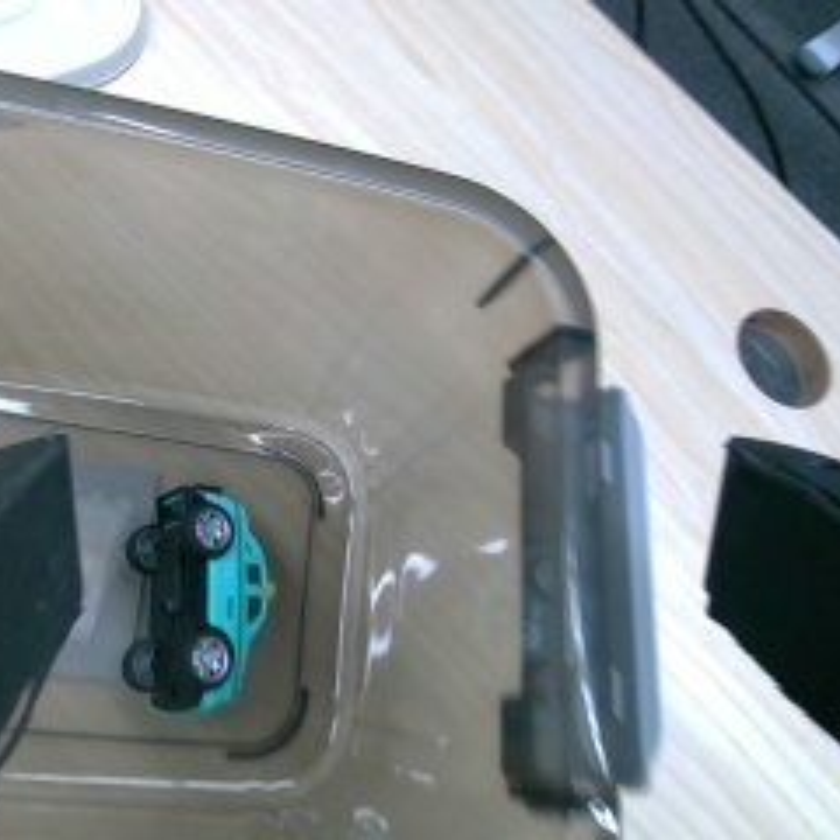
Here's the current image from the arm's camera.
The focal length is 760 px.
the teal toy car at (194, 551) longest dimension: 2.5 inches.
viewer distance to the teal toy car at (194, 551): 8.6 inches.
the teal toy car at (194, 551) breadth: 1.4 inches.
